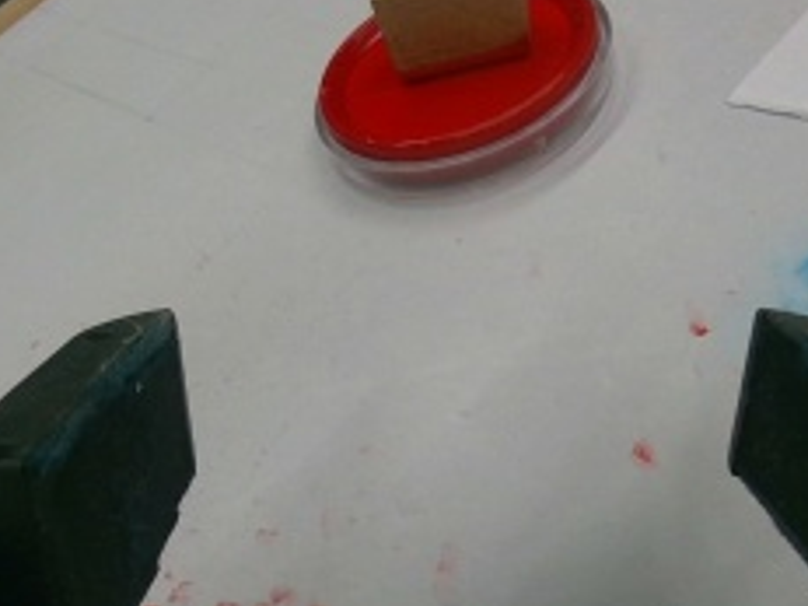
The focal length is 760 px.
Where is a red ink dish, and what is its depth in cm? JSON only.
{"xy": [435, 131], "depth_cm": 18.4}
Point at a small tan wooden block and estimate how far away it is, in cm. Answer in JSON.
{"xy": [456, 29], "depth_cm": 18.5}
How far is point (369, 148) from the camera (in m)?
0.19
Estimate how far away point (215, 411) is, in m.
0.18
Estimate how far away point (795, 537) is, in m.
0.10
